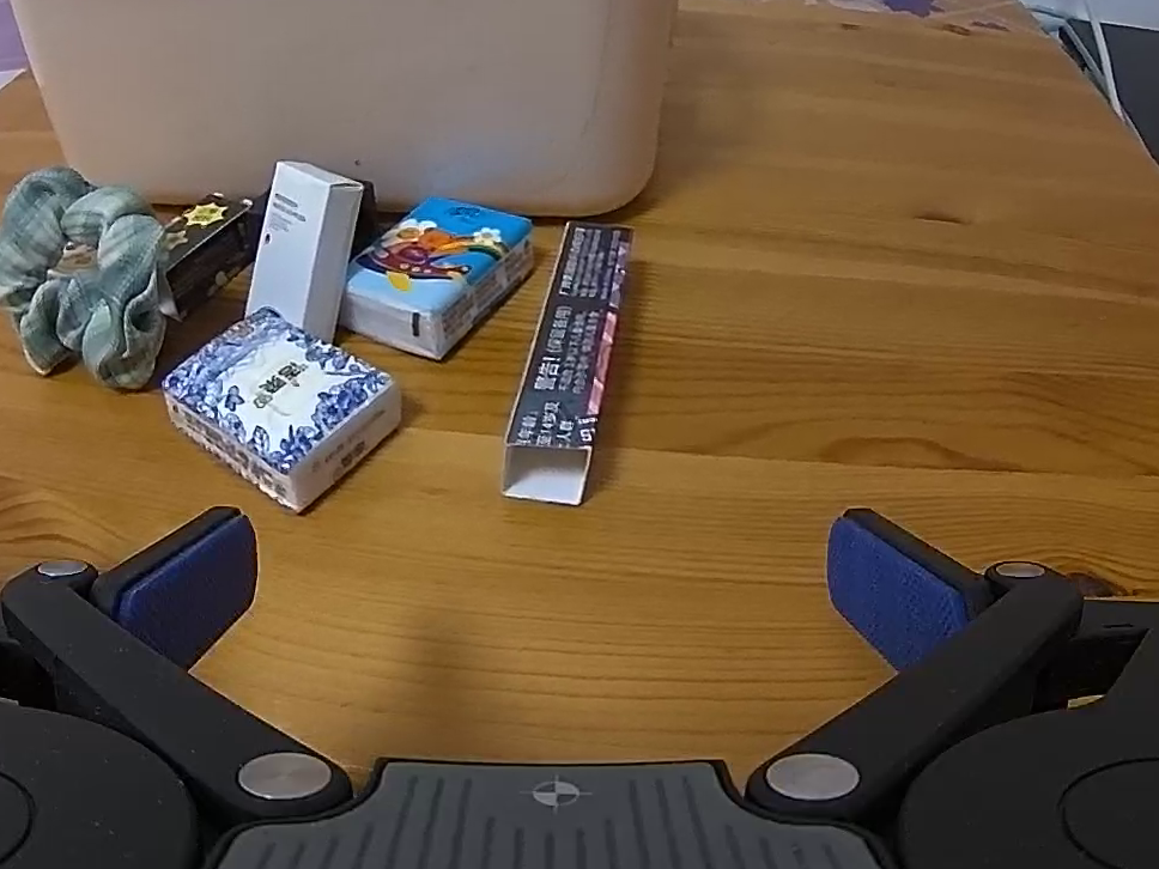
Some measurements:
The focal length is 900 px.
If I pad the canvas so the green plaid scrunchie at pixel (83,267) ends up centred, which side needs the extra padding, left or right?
left
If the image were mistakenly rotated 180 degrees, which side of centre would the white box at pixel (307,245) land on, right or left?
right
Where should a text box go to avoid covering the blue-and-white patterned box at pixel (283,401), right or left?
right
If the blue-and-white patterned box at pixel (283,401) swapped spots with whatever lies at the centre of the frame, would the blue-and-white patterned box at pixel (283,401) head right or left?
right
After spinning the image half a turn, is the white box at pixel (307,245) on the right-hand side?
yes
